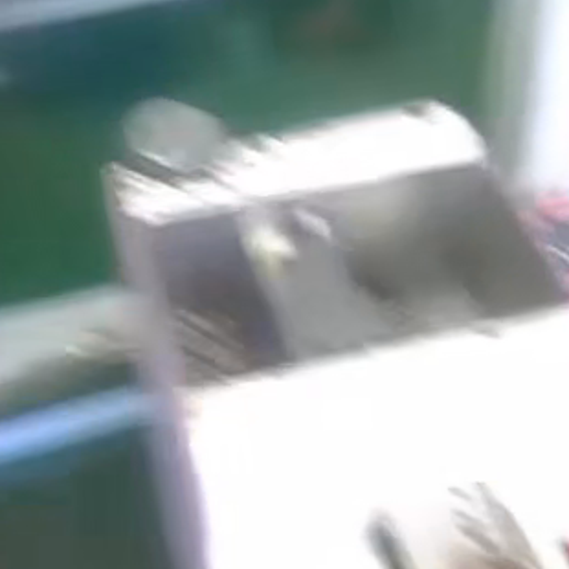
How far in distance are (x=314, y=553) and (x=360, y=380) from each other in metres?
0.050

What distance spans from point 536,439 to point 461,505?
0.030 meters

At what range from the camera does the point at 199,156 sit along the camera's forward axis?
38.2 centimetres

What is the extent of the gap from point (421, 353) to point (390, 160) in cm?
8.3

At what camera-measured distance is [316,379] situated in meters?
0.324

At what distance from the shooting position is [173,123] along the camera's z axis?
377 mm

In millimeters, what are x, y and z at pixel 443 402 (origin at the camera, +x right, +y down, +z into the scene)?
(45, 34, 333)

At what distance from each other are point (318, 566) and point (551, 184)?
26.2cm

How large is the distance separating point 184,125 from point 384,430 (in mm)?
123

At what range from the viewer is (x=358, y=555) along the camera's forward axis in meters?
0.327

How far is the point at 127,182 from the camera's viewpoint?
37.4cm

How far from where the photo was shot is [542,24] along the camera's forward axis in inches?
19.21

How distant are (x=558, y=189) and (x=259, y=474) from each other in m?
0.263

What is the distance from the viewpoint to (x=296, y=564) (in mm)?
322

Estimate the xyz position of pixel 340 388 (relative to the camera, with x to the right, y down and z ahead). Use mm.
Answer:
(15, 29, 326)

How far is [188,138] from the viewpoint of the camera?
1.248 ft

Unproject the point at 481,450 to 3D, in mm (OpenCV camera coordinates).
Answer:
(56, 47, 337)

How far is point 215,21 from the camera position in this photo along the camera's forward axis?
123.6cm
